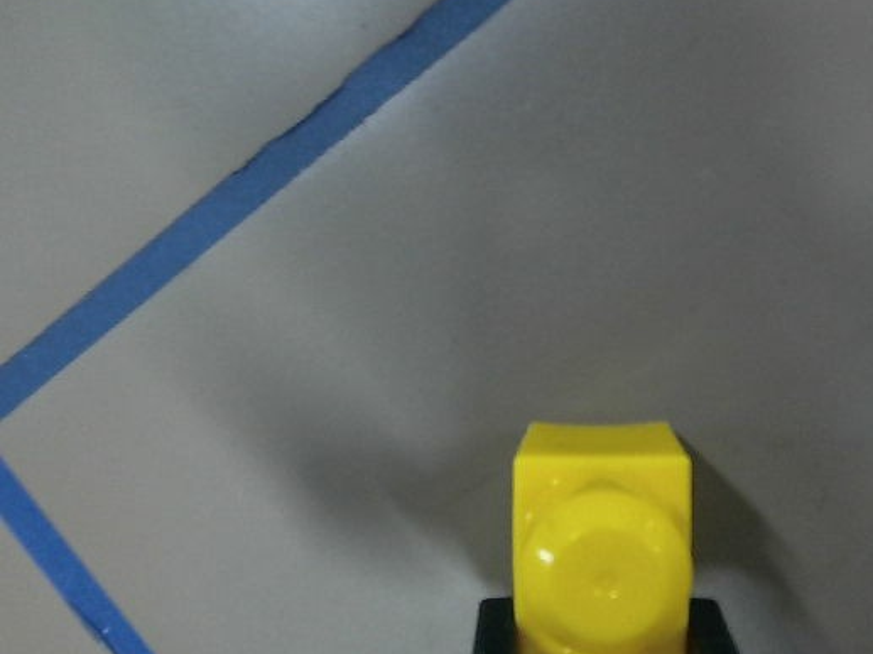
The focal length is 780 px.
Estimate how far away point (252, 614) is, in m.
0.18
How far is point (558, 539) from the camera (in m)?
0.13
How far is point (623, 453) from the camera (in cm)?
14.4
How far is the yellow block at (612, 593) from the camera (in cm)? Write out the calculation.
True size ≈ 3.0 cm
Opposite edges: (515, 593), (689, 593)
Apparent size = 689 - 515 = 174 px
Depth = focal length × true size / apparent size = 780 × 3.0 / 174 = 13.4 cm
